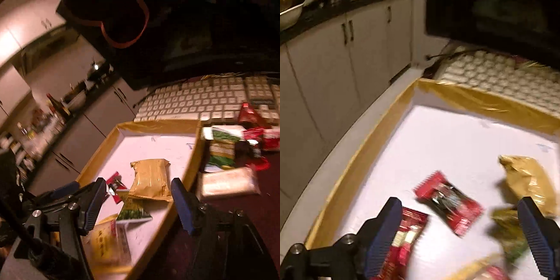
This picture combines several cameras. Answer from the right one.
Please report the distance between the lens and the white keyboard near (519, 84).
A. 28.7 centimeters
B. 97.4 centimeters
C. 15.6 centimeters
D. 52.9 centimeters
A.
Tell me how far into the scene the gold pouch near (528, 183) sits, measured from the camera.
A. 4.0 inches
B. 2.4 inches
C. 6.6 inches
C.
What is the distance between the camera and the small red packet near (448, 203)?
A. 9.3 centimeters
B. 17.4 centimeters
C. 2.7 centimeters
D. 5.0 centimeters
B.
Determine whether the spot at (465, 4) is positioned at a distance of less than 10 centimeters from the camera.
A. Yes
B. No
B.
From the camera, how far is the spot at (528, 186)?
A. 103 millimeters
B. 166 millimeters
B.
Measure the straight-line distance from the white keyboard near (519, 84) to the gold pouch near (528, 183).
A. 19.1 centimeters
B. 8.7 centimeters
A.
